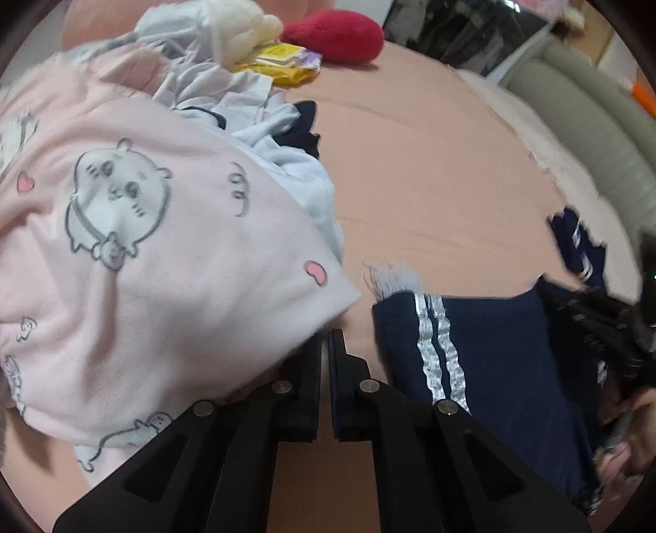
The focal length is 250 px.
Verify: point (x=195, y=366) has smaller depth from the camera than point (x=457, y=161). Format: JSON
=> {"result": true}
How far from point (x=195, y=366) is point (x=426, y=107)? Report lengths in inches. Format: JSON
=> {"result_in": 17.4}
How far away from the viewer does point (x=515, y=183) sit? Report lengths in inches. Format: JSON
=> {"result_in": 11.6}
